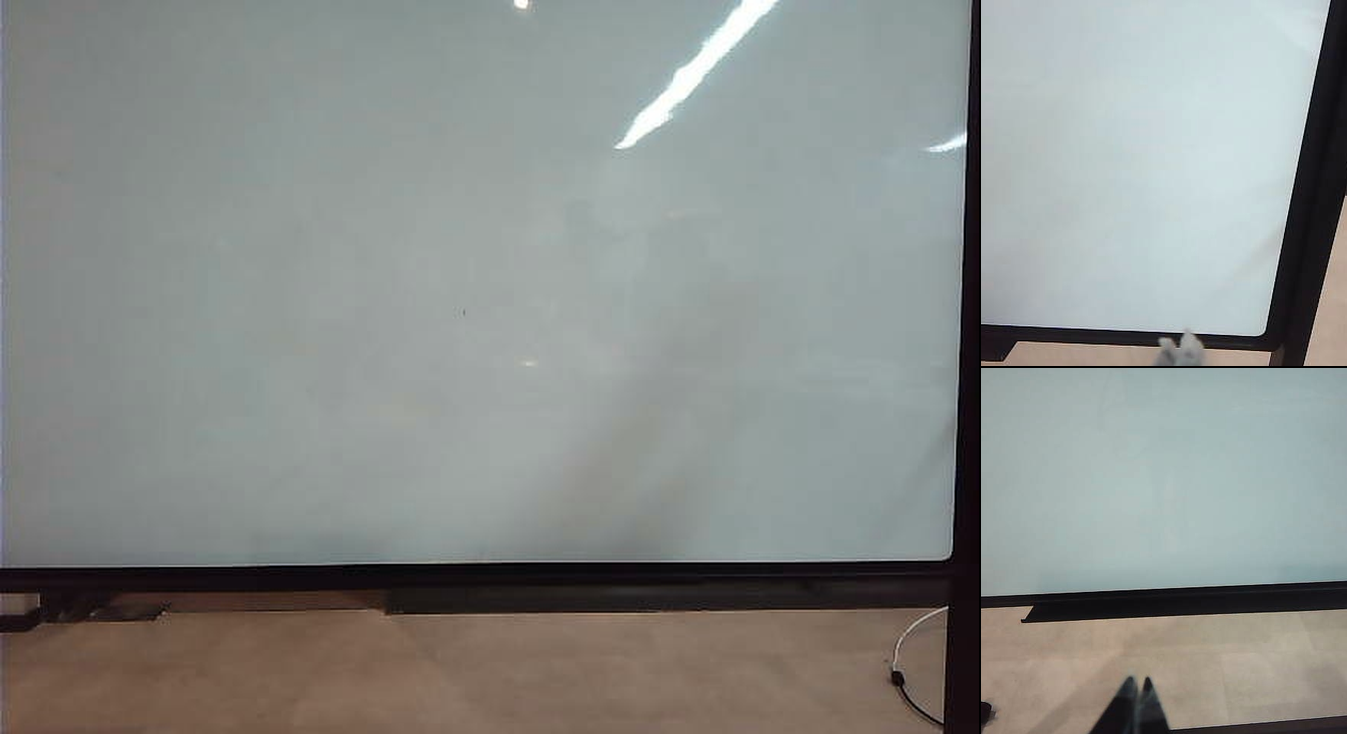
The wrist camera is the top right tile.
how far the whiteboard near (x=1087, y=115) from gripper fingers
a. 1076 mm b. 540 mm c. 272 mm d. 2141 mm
c
